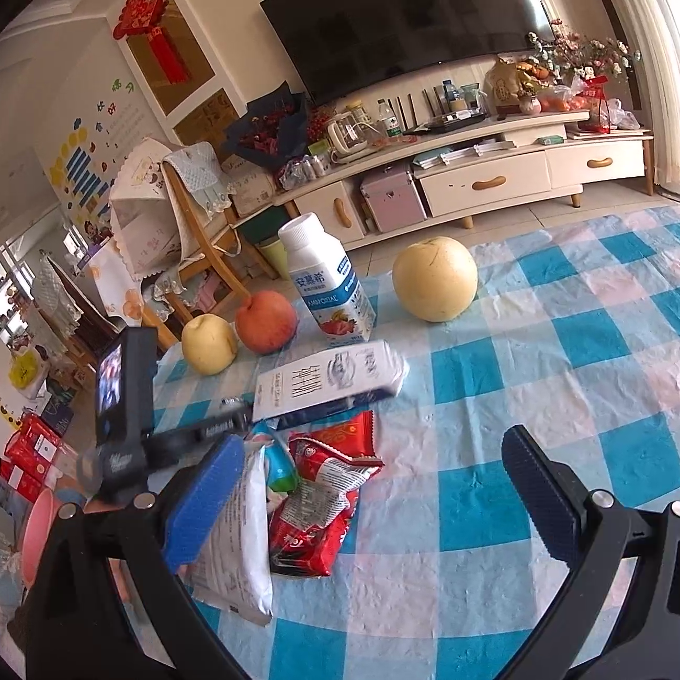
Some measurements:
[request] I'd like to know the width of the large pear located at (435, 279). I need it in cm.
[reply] Something like 7.8 cm.
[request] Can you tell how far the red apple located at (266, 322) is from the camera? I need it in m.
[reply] About 0.354 m.
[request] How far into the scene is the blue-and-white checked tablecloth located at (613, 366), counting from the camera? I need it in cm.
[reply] 19.1 cm or so.
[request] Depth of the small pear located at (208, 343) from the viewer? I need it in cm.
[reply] Roughly 37.0 cm.
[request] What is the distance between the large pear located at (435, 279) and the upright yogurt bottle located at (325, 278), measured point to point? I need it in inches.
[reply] It's about 3.8 in.
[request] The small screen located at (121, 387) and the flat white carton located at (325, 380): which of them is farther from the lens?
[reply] The flat white carton, by depth.
